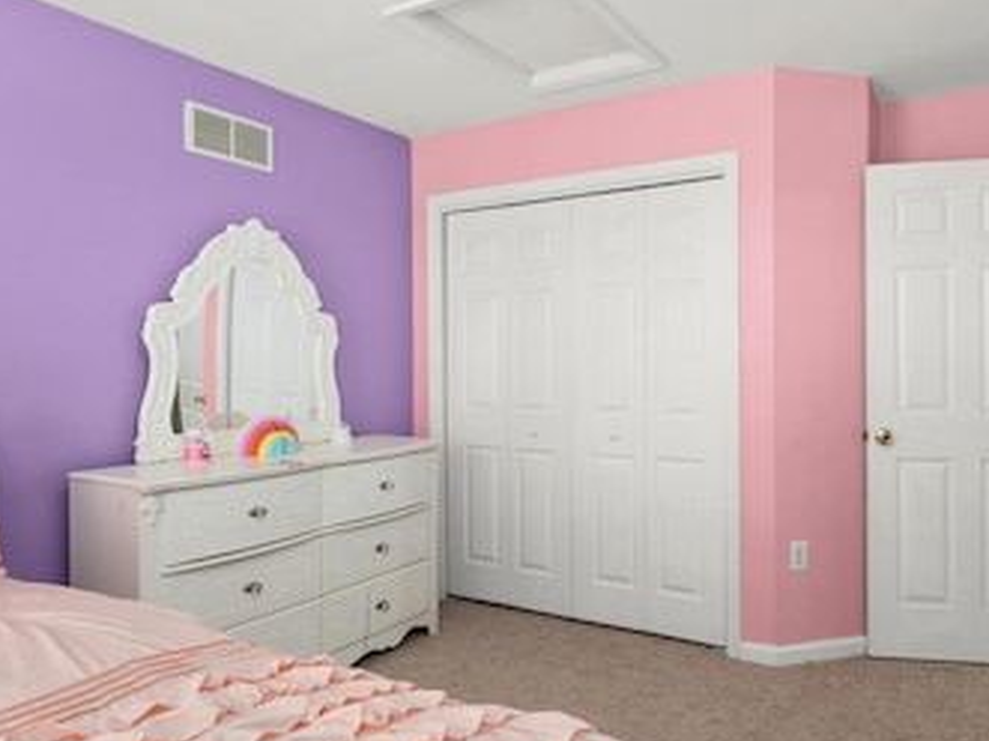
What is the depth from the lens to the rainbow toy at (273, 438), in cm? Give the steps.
Opposite edges: (239, 443), (301, 443)
Physical size parallel to the image plane ≈ 24.2 cm
Size in pixels = 301 - 239 = 62 px
Focal length ≈ 770 px
Depth = focal length * physical size / size in pixels = 770 * 24.2 / 62 = 300.5 cm
